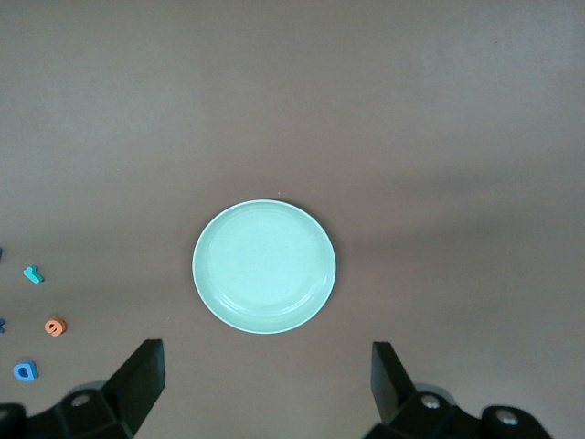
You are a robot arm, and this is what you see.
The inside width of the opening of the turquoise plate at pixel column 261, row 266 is 186 mm.
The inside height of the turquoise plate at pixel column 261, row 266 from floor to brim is 17 mm.
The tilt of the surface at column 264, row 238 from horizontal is 1°.
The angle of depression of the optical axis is 76°.
